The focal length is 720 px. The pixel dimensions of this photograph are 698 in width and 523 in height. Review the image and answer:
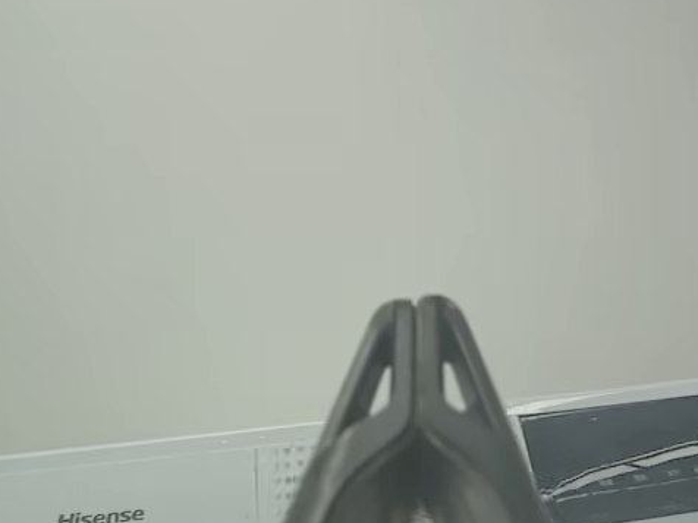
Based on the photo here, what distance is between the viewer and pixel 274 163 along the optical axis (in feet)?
3.967

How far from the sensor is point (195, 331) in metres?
1.063

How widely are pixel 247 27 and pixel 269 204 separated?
0.346 m

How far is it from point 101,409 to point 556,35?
92.2 cm

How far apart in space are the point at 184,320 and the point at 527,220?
53.8 cm

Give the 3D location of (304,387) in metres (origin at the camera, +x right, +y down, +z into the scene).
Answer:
(-0.062, 0.176, 1.020)

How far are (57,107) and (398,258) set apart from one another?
1.946 feet

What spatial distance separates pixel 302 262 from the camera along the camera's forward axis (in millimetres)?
1126

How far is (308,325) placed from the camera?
41.72 inches

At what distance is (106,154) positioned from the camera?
3.900 ft

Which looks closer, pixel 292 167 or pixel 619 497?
pixel 619 497

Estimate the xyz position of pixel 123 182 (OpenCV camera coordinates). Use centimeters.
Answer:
(-34.8, -12.3, 117.4)

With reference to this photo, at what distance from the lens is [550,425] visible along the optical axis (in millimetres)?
534

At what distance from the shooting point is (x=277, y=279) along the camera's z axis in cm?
110.7

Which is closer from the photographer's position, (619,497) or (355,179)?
(619,497)

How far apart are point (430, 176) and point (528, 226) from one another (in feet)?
0.637

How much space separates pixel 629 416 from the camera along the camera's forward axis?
53.8 cm

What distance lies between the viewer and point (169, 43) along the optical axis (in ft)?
4.171

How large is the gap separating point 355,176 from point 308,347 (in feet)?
1.052

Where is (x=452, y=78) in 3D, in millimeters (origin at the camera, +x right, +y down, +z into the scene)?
(178, -318, 1252)

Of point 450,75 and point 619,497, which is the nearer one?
point 619,497
